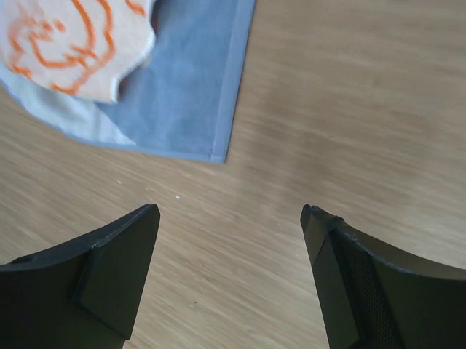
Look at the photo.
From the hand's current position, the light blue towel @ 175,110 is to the left.
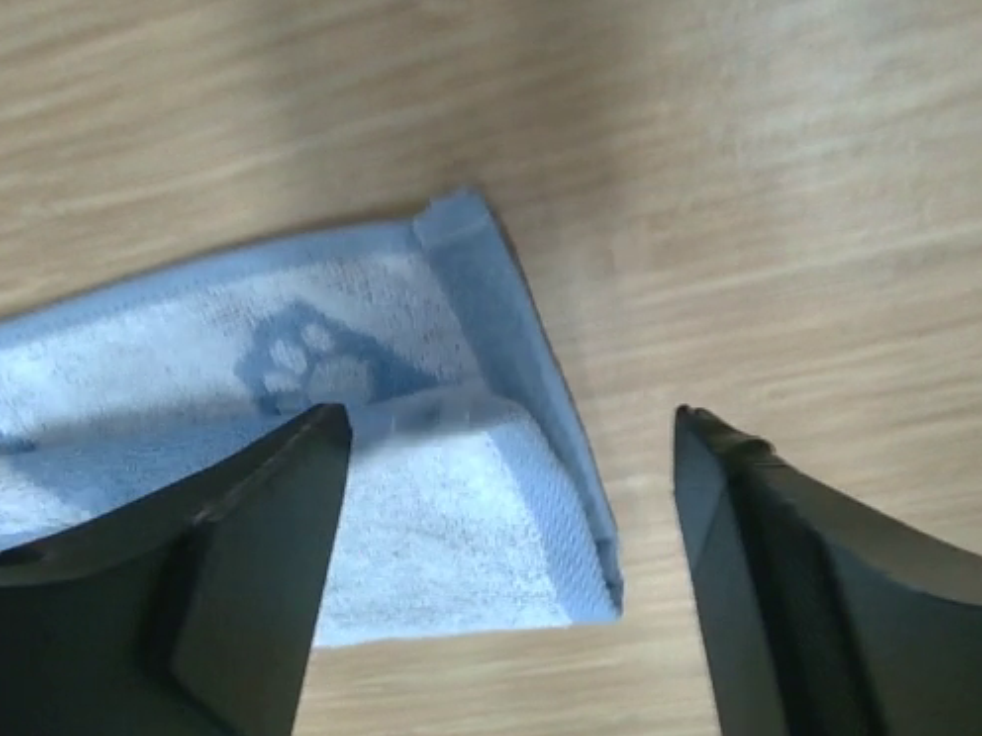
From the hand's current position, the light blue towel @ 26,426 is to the left.
